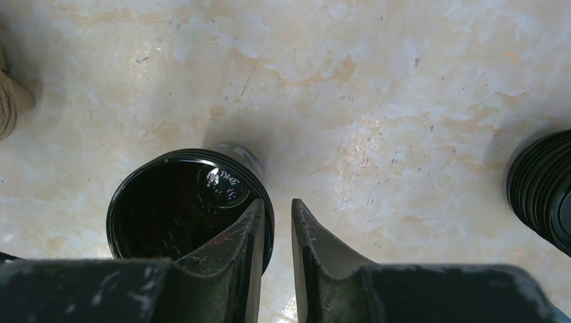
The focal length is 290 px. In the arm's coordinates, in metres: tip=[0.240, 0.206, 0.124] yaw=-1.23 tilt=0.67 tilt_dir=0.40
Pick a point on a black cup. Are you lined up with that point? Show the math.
Black cup: pixel (175, 209)
Where the gripper would land if it went straight down: (285, 161)
Gap right in the image ≈ -0.073 m
Gap up in the image ≈ -0.022 m
Image right, in the arm's axes = (cos(yaw), sin(yaw)) = (cos(-1.23), sin(-1.23)) = (0.334, -0.942)
Image up, in the arm's axes = (-sin(yaw), cos(yaw)) = (0.942, 0.334)
Move = gap right × image right + gap up × image up = -0.073 × (0.334, -0.942) + (-0.022) × (0.942, 0.334) = (-0.045, 0.061) m
Target = tip + move = (0.240, 0.206) + (-0.045, 0.061) = (0.195, 0.267) m
Length of the move = √((-0.045)² + 0.061²) = 0.076 m
Lined up (within 0.02 m)? 0.076 ≥ 0.02, so no
